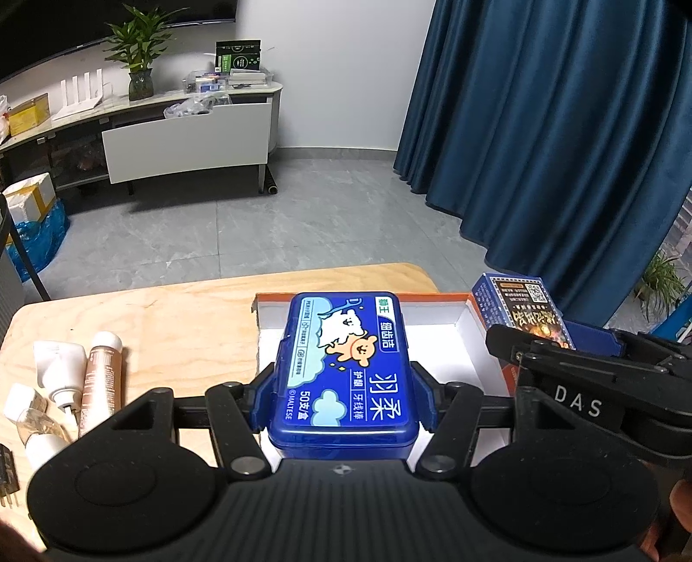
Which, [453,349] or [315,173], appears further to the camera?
[315,173]

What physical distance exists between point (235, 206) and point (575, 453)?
130.6cm

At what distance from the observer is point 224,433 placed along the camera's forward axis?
0.073 metres

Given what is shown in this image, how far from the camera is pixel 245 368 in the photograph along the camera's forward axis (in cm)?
28.7

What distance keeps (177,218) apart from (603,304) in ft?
4.852

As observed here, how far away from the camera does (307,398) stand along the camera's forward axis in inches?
4.75

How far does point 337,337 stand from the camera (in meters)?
0.147

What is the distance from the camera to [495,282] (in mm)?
193

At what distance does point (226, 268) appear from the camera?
0.948 metres

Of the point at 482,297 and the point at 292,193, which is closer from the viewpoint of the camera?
the point at 482,297

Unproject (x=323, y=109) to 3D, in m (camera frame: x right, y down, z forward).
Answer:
(-0.107, -0.943, 1.432)

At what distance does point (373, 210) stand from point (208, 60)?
103.9 cm

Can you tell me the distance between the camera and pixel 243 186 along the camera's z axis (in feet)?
4.319

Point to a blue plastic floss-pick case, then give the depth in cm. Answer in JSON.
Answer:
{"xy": [344, 372], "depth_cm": 13.1}

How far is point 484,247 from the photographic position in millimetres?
1273

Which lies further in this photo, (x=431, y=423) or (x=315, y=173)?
(x=315, y=173)

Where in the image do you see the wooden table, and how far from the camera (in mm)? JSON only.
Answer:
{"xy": [173, 311], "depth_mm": 318}

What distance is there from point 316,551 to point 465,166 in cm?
146.2

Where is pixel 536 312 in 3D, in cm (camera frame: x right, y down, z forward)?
(12.2, 1.0, 18.0)
